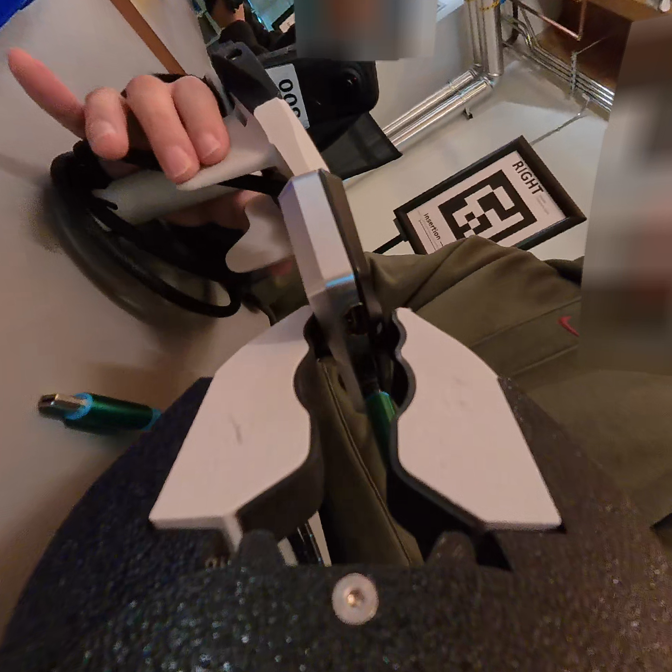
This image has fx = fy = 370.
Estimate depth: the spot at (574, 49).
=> ~308.3 cm
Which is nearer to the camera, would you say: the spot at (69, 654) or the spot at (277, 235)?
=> the spot at (69, 654)
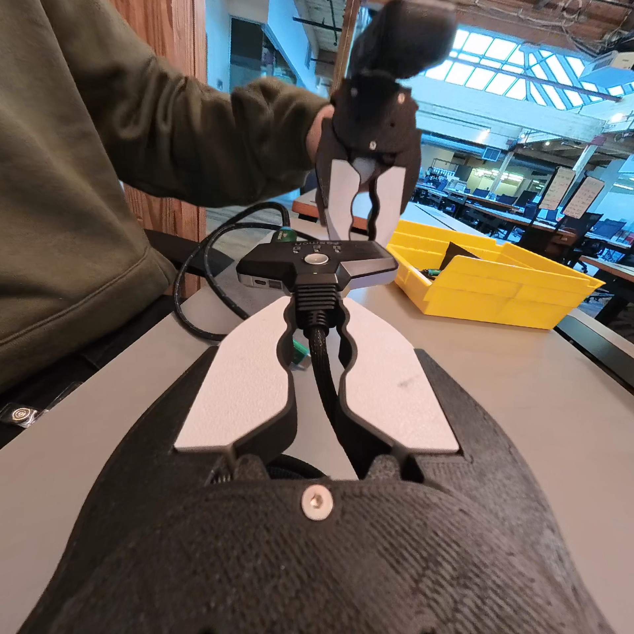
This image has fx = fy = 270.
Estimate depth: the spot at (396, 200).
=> ~24.7 cm
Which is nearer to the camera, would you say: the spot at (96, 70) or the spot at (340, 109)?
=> the spot at (340, 109)
